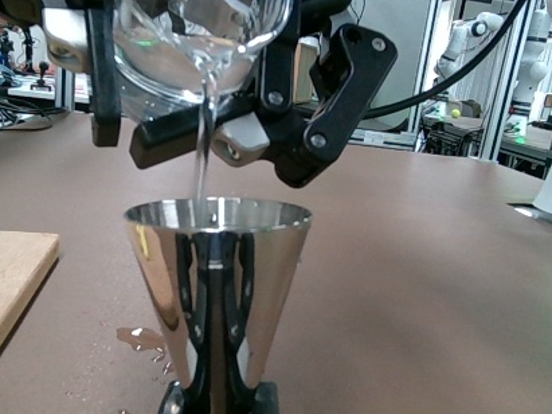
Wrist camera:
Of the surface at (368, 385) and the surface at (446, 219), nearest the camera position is the surface at (368, 385).
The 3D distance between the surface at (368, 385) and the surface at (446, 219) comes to 19.0 inches.
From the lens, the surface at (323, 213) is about 26.8 inches away.
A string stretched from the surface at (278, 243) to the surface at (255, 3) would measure 4.3 inches.
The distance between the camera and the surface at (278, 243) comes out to 4.5 inches.
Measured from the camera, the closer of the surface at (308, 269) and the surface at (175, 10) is the surface at (175, 10).
